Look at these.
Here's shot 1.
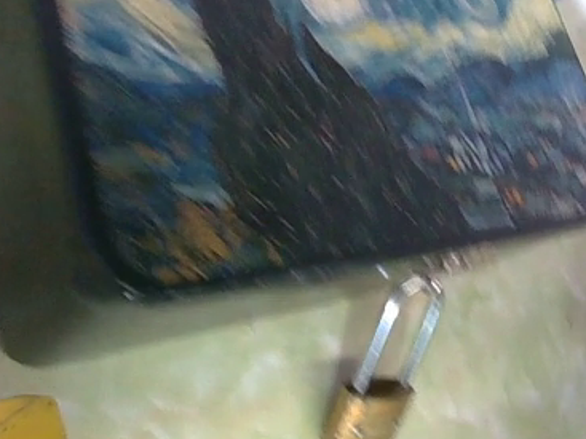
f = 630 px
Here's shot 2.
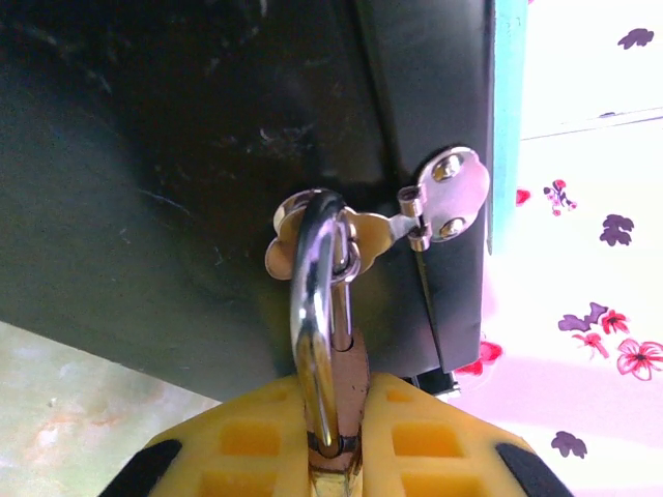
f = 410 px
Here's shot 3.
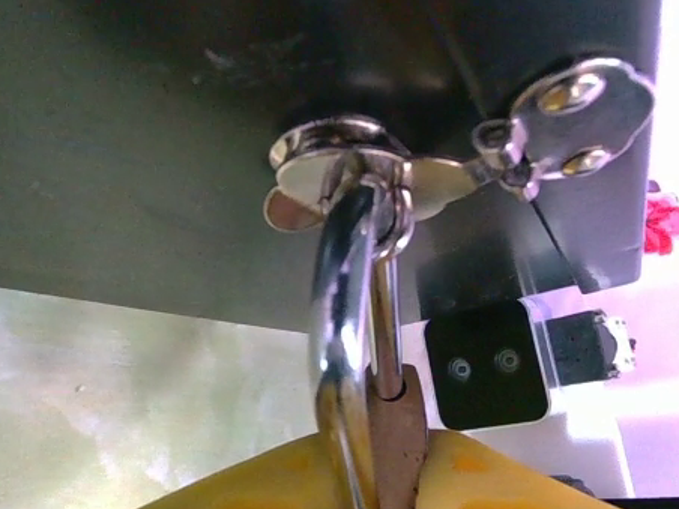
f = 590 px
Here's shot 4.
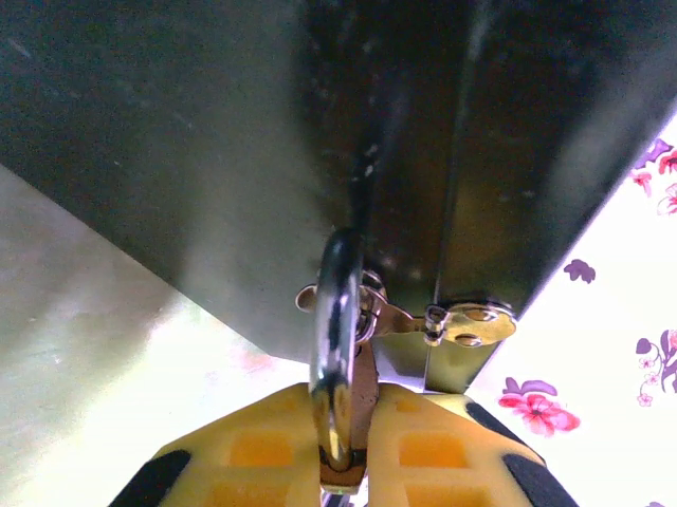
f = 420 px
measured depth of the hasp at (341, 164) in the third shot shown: 5.8cm
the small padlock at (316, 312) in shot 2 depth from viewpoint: 6.2cm
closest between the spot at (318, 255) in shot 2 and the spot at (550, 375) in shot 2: the spot at (318, 255) in shot 2
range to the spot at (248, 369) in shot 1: 23.0cm
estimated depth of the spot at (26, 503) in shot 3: 11.4cm
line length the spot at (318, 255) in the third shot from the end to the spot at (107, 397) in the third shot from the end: 13.1cm
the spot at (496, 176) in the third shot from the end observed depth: 30.5cm
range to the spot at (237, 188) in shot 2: 6.9cm
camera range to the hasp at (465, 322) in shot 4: 8.1cm
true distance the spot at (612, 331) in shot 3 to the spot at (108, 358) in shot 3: 15.8cm
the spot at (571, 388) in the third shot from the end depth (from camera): 57.5cm
